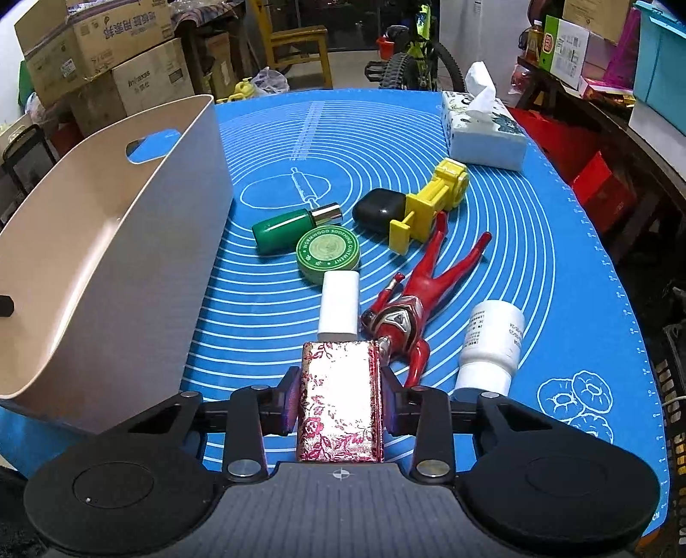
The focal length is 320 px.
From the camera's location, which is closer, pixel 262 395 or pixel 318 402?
pixel 262 395

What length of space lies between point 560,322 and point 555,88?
93.5cm

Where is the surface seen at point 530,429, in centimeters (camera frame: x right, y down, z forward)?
(5.1, 3.5, 7.1)

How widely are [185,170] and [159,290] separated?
0.08m

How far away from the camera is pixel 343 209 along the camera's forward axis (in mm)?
292

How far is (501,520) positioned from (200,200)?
246 millimetres

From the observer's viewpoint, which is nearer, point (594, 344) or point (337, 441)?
point (337, 441)

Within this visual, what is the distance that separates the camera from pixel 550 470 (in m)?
0.05

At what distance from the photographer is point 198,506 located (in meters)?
0.04

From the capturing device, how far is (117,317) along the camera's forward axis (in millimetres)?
123

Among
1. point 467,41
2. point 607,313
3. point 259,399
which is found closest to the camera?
point 259,399

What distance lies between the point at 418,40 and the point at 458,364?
3.252 feet

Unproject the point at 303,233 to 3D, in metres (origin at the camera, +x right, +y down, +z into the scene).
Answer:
(-0.031, -0.057, 0.258)

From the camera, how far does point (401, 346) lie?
0.636 ft

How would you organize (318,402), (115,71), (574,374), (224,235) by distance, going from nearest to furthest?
(318,402)
(574,374)
(224,235)
(115,71)

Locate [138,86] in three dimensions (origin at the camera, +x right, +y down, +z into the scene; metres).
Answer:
(-0.613, -0.651, 0.655)

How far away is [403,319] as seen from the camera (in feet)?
0.63

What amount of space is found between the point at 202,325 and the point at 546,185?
39.0 centimetres

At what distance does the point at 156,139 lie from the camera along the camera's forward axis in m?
0.47

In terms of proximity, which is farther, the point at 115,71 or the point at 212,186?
the point at 115,71

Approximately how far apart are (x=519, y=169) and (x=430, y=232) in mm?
183

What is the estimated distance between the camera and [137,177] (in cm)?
29.5

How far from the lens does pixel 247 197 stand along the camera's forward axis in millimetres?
318
